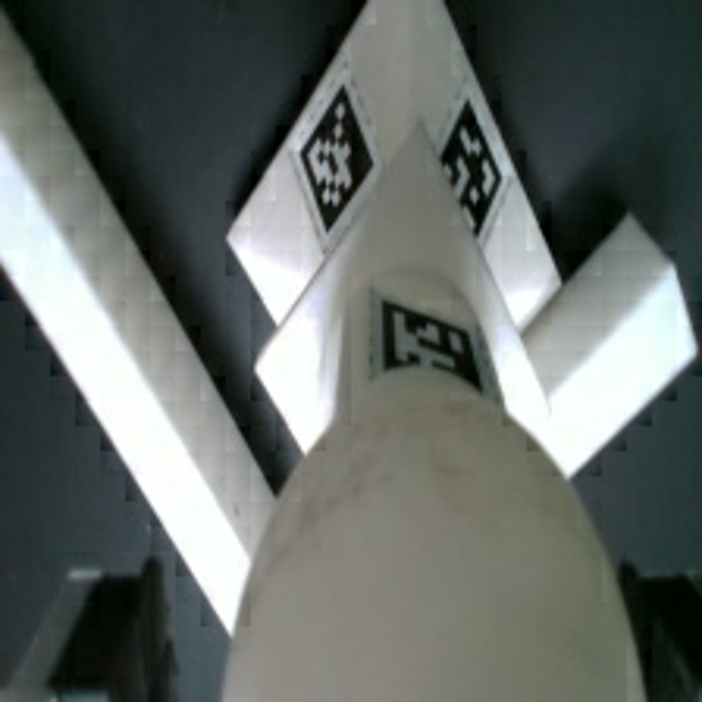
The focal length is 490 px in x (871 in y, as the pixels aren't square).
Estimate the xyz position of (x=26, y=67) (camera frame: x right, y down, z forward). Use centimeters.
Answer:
(-11.1, -5.3, 16.6)

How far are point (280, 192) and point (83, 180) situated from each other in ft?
0.23

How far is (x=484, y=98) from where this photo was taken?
6.85 inches

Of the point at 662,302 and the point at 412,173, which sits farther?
the point at 662,302

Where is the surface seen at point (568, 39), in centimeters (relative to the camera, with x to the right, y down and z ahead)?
(7.2, -5.9, 16.9)

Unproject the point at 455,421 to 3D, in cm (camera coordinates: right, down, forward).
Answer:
(1.4, 0.6, 6.9)

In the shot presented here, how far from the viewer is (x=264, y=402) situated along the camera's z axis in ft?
0.67

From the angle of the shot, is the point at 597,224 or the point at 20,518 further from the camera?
the point at 20,518

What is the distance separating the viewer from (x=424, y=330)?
0.09 meters

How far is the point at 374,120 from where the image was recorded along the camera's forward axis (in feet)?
0.53

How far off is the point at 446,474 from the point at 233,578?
5.64 inches

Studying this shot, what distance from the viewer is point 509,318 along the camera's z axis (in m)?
0.12

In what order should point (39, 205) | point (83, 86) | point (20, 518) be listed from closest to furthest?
point (39, 205)
point (83, 86)
point (20, 518)

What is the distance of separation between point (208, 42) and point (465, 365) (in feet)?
0.41

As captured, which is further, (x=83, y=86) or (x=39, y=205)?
(x=83, y=86)

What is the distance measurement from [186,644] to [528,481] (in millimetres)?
214

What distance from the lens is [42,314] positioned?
16.2 cm

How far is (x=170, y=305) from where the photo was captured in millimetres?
194

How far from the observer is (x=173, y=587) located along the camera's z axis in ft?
0.75

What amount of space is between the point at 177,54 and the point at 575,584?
0.523ft

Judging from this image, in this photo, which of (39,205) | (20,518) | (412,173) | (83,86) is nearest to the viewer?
(412,173)

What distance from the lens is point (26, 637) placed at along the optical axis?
0.785 ft
